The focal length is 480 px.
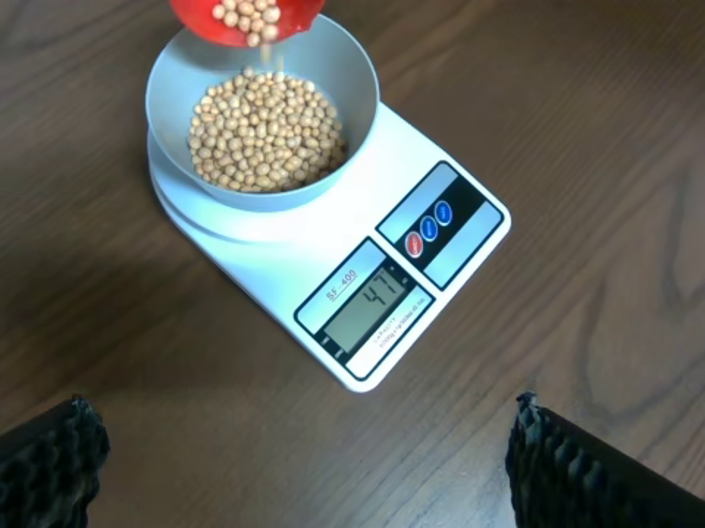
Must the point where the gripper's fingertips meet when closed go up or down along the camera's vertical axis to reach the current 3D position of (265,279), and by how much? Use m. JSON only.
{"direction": "up", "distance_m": 0.025}

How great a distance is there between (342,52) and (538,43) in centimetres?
19.5

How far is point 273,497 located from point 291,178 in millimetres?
178

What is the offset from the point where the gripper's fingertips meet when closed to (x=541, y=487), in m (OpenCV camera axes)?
(0.044, 0.007, -0.005)

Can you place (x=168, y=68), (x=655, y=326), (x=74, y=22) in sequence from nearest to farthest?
1. (x=168, y=68)
2. (x=655, y=326)
3. (x=74, y=22)

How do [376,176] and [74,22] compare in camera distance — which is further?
[74,22]

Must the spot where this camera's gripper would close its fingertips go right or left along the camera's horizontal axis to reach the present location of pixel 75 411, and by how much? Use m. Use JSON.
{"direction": "left", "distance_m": 0.043}

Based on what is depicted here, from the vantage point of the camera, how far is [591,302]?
31.6 cm

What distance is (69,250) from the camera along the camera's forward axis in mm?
288

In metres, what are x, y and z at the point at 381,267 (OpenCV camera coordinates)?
(0.016, 0.002, 0.288)

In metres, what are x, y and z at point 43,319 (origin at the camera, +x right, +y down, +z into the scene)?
(-0.188, 0.033, 0.273)

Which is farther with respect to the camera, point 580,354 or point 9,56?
point 9,56

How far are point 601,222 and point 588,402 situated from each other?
0.122 m

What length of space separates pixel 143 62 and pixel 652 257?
0.381 m

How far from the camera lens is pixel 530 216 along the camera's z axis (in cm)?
33.2

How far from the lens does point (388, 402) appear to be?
28.1cm

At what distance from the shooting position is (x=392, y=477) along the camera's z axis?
0.881 ft

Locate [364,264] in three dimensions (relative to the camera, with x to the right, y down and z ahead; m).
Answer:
(0.007, 0.000, 0.286)

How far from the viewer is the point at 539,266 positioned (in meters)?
0.321

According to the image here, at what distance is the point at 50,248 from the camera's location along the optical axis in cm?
28.7

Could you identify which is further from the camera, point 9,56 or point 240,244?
point 9,56

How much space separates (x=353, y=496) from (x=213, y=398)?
0.313ft

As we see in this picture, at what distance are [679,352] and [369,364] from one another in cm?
19.7

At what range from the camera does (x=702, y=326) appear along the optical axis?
319 millimetres

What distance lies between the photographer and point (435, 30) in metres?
0.376

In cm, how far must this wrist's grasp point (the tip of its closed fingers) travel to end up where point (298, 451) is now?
18.8

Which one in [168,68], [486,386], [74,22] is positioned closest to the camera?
[168,68]
